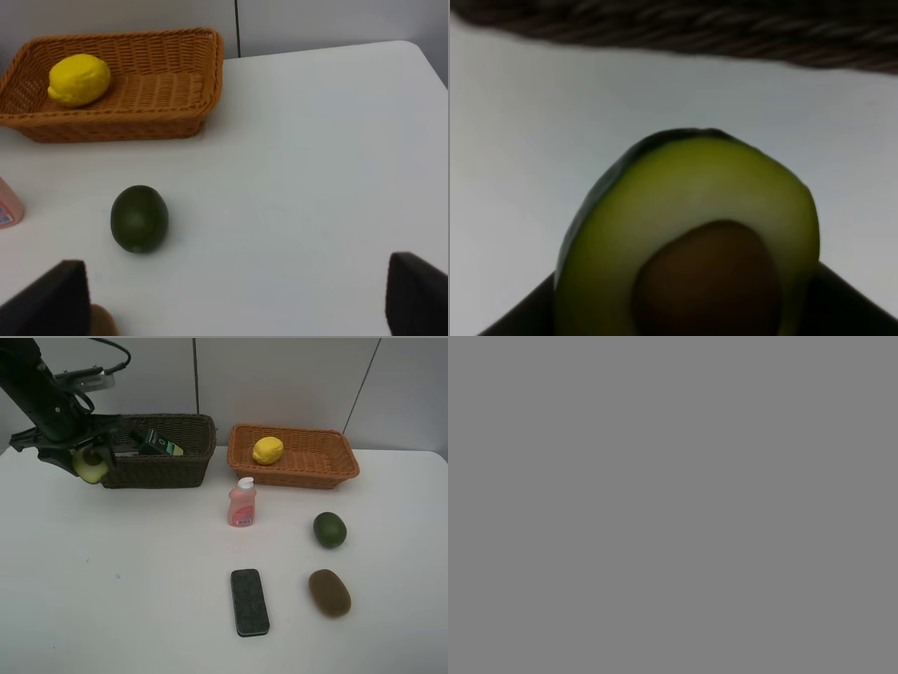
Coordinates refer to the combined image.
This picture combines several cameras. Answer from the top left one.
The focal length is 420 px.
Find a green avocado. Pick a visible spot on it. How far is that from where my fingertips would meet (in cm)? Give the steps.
Where the fingertips would meet: at (238, 279), depth: about 12.0 cm
Green avocado: at (140, 217), depth: about 41.0 cm
Ahead = object depth - fingertip depth = 41.0 - 12.0 = 29.0 cm
Right of the fingertips: about -8.4 cm
Down from the fingertips: about 1.4 cm
Distance = sqrt(ahead^2 + right^2 + down^2) = sqrt(29.0^2 + (-8.4)^2 + 1.4^2) = 30.2 cm
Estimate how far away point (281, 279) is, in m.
0.402
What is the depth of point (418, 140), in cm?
51.0
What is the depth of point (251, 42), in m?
0.672
